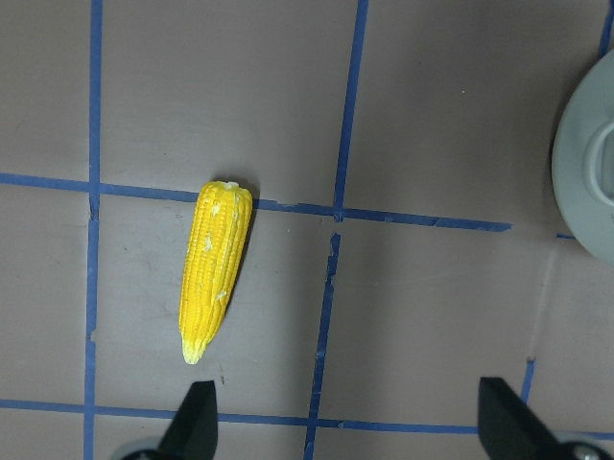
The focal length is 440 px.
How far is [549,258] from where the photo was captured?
47.5cm

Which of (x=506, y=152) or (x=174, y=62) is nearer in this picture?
(x=174, y=62)

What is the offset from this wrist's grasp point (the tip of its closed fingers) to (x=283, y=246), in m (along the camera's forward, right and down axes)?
(0.293, -0.039, -0.042)

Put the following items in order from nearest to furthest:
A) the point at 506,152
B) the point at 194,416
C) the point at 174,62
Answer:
1. the point at 194,416
2. the point at 174,62
3. the point at 506,152

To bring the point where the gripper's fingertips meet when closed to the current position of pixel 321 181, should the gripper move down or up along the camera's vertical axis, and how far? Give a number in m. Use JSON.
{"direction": "up", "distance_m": 0.107}

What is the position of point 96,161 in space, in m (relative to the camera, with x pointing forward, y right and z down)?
(0.424, -0.203, -0.067)

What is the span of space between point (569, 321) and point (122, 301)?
1.574 ft

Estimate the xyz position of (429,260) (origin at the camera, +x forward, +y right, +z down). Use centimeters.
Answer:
(46.6, 12.5, 3.0)

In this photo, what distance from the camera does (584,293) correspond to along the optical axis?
486 mm

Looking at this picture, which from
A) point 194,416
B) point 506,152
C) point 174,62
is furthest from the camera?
point 506,152

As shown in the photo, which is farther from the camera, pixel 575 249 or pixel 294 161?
pixel 575 249

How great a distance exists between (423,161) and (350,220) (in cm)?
9.4

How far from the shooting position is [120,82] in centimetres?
41.2

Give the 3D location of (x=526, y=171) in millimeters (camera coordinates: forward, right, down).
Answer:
(455, 222, -62)

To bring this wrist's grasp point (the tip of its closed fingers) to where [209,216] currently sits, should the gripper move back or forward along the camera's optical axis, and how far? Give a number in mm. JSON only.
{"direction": "forward", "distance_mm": 236}

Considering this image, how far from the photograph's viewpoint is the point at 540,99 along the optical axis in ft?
1.449

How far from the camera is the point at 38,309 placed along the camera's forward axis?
17.60 inches

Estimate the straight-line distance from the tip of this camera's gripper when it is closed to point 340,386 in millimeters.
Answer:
345

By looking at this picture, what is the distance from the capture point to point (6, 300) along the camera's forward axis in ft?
1.454

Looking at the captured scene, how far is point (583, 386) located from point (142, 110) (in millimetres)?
562

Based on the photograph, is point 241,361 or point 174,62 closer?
point 174,62

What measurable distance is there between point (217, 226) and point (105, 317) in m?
0.167

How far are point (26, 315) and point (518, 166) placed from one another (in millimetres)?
521

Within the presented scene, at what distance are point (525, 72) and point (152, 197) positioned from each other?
0.386 meters

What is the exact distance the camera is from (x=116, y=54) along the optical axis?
407 mm

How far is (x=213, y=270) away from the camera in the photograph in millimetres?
405

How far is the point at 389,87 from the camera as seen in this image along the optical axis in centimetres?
42.9
